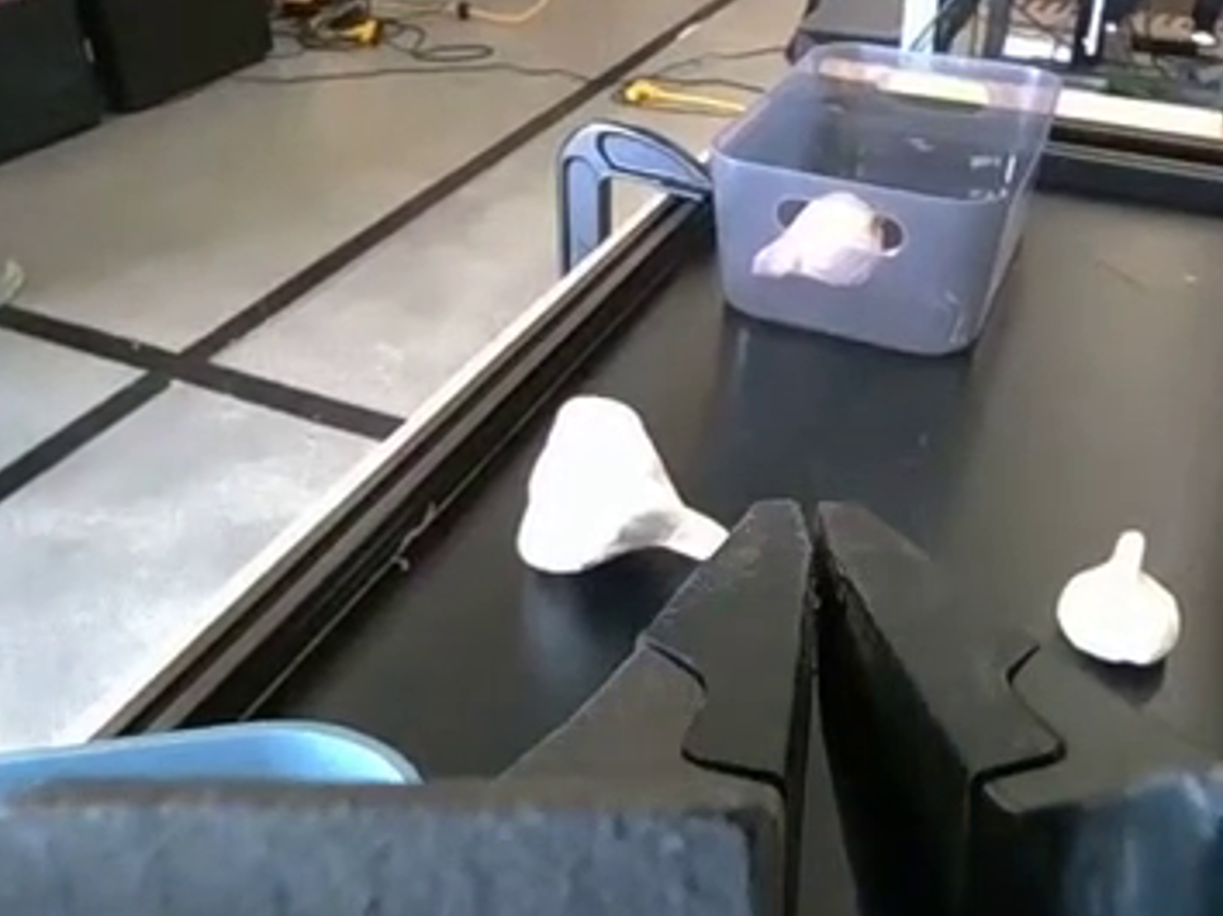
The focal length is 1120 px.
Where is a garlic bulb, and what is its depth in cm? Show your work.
Pixel: (1117, 617)
Edge pixels: (1094, 568), (1144, 667)
Size in the image = √((1144 - 1094)² + (667 - 568)²) = 111 px
Actual size ≈ 3.3 cm
Depth = focal length × actual size / size in the image = 1120 × 3.3 / 111 = 33.3 cm
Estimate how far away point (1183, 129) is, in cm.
72.3
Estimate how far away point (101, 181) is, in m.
2.782
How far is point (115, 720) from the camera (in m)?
0.308
